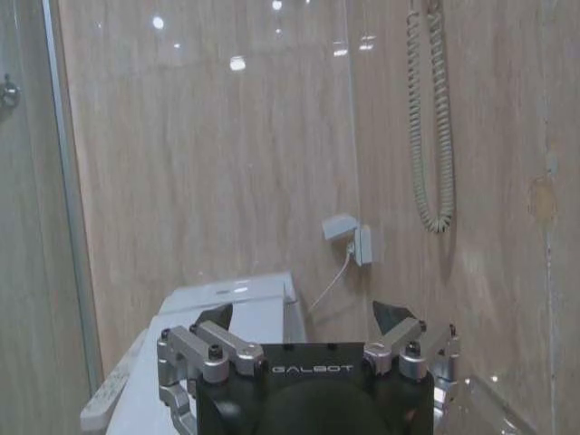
<question>camera to the point at (x=294, y=56) distance pls
a. 21 inches
b. 43 inches</question>
<answer>b. 43 inches</answer>
<question>how far away is the point at (x=531, y=20) from the camera in this shot
a. 11 inches
b. 4 inches
c. 17 inches
d. 7 inches</question>
<answer>a. 11 inches</answer>
<question>Looking at this photo, what's the depth of the point at (x=317, y=119)?
a. 23 inches
b. 12 inches
c. 6 inches
d. 44 inches</question>
<answer>d. 44 inches</answer>
<question>Quick check: how far is the point at (x=246, y=37) from the point at (x=294, y=56)?
a. 7 inches
b. 4 inches
c. 14 inches</question>
<answer>a. 7 inches</answer>
